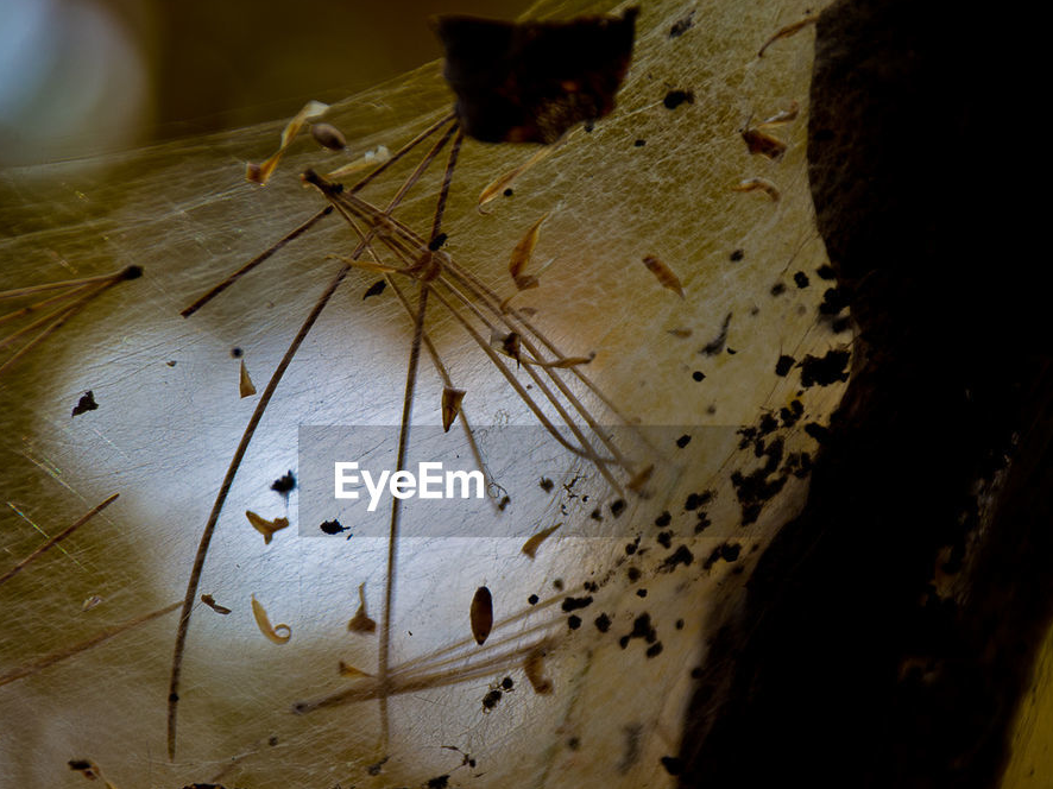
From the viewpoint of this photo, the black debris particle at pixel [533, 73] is 94 mm away.
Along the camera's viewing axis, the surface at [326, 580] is 116 mm out.
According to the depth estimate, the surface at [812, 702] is 107 mm from the camera.
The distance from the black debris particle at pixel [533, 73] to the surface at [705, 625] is 66 mm.
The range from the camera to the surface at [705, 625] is 112 mm.
